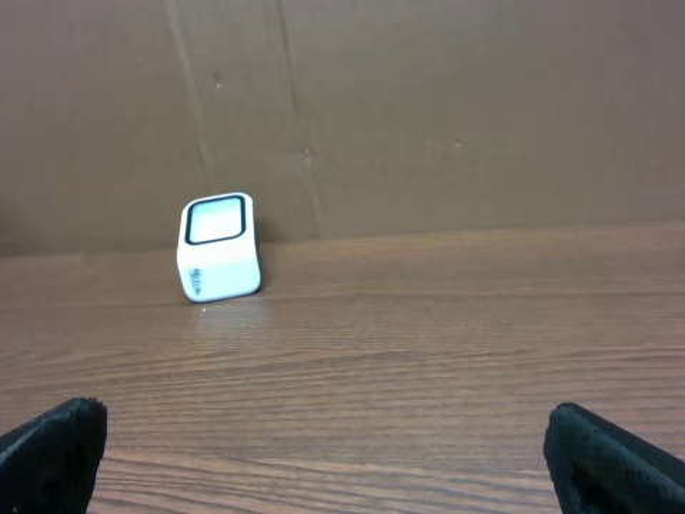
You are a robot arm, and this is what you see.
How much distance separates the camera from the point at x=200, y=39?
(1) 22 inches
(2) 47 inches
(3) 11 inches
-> 1
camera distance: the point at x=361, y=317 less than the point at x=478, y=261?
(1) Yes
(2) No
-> 1
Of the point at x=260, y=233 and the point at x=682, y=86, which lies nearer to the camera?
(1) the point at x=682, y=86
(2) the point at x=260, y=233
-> 1
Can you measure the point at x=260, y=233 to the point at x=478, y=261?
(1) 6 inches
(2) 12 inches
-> 2
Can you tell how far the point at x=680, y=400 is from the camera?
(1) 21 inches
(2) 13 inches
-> 2
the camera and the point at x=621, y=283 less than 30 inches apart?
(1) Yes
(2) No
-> 1
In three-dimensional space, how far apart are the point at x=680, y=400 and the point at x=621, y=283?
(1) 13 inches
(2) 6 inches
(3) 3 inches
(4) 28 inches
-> 2
